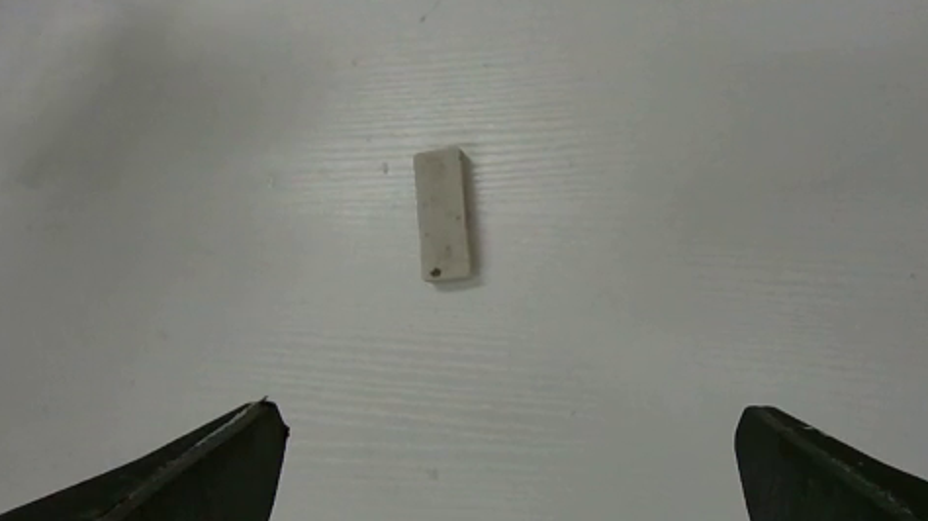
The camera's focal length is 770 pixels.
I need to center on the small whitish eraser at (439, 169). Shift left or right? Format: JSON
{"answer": "left"}
